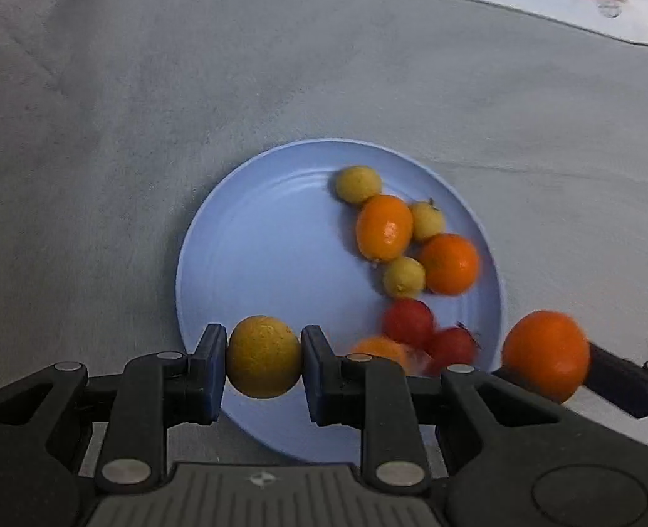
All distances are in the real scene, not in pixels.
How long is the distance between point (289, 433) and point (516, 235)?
0.211 metres

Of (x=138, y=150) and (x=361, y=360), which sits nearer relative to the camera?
(x=361, y=360)

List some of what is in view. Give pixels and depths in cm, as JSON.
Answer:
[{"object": "light blue plate", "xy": [267, 231], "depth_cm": 28.0}, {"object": "large orange", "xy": [546, 353], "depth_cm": 15.8}, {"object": "yellow-green fruit", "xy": [264, 364], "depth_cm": 12.5}]

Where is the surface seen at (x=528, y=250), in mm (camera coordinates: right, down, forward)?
(152, -7, 322)

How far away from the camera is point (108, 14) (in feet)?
0.963

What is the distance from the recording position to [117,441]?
67 mm

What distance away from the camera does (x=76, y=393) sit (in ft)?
0.269

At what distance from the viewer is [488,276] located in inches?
11.24

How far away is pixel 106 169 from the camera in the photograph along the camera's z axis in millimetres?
278

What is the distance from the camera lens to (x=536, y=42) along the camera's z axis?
1.329 feet

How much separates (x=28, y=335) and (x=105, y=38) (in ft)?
0.736

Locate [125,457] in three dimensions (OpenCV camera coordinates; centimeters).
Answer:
(-3.0, 3.1, 6.3)

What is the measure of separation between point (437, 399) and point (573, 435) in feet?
0.112

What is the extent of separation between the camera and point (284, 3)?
0.360 m

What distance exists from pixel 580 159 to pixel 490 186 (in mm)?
112

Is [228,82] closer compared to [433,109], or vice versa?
[228,82]

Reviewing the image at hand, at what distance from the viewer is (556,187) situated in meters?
0.347

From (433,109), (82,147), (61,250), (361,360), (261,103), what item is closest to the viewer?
(361,360)
